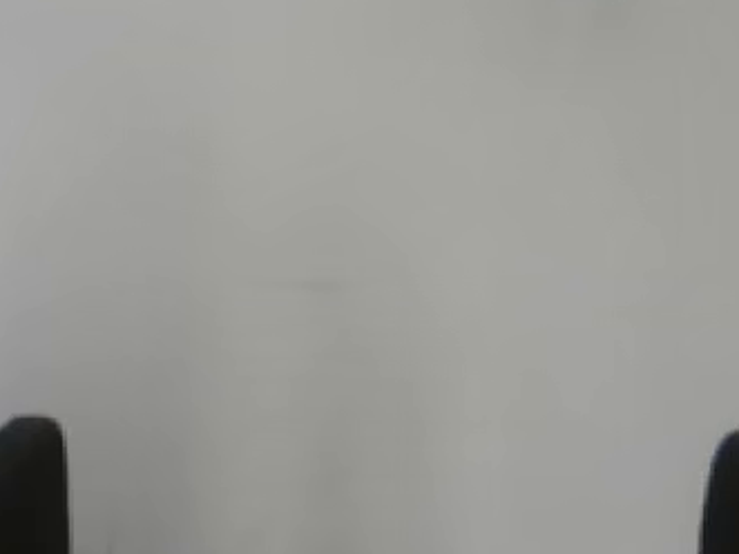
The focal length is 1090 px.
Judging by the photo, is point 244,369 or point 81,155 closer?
point 244,369

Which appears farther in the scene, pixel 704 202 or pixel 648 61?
pixel 648 61

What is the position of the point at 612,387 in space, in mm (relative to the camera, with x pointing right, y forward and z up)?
(84, 384, -38)

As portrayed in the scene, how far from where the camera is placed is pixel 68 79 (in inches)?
17.71

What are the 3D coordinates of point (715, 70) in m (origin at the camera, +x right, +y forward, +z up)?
(0.153, 0.479, 0.091)

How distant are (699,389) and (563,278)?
0.202ft

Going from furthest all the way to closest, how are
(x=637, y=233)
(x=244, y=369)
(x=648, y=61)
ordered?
(x=648, y=61), (x=637, y=233), (x=244, y=369)

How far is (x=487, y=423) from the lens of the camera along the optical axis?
1.225 feet

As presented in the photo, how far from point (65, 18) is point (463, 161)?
0.184 meters

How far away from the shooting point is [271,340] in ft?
1.265

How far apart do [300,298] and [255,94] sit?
0.103 metres

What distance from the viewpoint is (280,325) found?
390 millimetres

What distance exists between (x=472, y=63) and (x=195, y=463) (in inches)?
8.43

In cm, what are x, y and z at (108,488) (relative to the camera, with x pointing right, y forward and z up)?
(-8.2, 35.2, -6.5)

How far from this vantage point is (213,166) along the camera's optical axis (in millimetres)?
429

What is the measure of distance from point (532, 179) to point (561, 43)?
0.272ft

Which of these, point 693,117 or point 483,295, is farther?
point 693,117

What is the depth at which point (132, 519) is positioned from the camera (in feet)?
1.138

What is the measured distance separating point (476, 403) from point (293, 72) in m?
0.169

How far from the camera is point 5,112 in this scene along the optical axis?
0.438 m

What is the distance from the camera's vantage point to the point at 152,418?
0.366 metres

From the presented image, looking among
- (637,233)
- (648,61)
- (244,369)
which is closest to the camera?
(244,369)

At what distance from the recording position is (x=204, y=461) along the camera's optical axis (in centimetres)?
35.9
